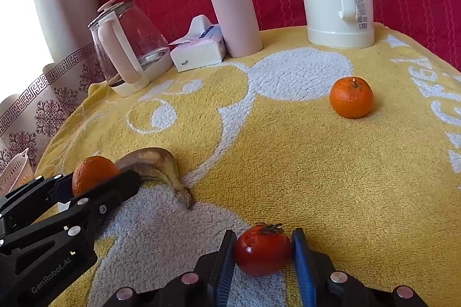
Prompt: Suppose the arm on whichever side of the frame is closer handles the banana. Is that the right-side arm?
(A) no
(B) yes
Response: (A) no

Prompt: Does a band rising from the image's bottom edge touch the tomato at (262, 248) before it touches the banana?
(A) yes
(B) no
Response: (A) yes

Prompt: If this photo were rotated a quarter turn clockwise, which part would the banana end up in, bottom or top?
(A) top
(B) bottom
Response: (A) top

Prompt: If rows were numbered upward starting from the bottom edge, which of the tomato at (262, 248) or the banana would be in a higher-numbered row?
(A) the tomato
(B) the banana
Response: (B) the banana

